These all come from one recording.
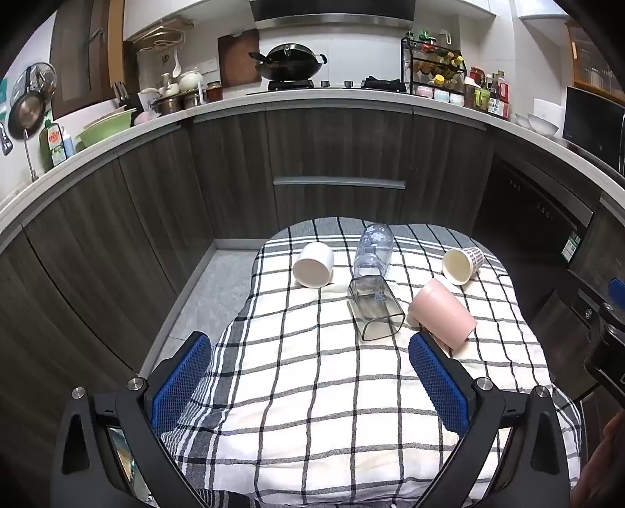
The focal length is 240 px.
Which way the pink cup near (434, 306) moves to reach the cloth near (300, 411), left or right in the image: left.
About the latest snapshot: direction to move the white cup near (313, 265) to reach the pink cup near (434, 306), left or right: right
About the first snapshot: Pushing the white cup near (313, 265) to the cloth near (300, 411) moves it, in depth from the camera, closer
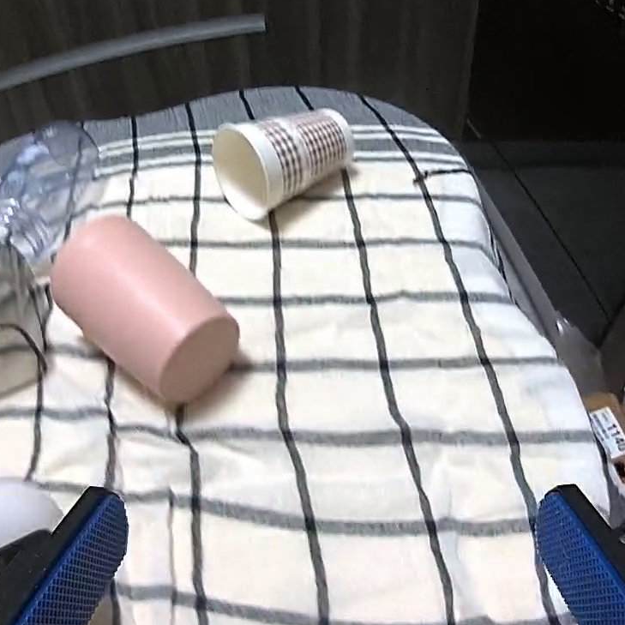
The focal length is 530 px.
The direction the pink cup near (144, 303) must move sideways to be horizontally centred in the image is right.
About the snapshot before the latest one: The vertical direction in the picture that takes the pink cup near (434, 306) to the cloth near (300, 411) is down.
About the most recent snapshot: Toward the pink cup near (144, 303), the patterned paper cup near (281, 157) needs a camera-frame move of 2.5 inches to the left, 4.2 inches down and 3.4 inches back.
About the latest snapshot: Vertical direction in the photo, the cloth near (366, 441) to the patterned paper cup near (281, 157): up.
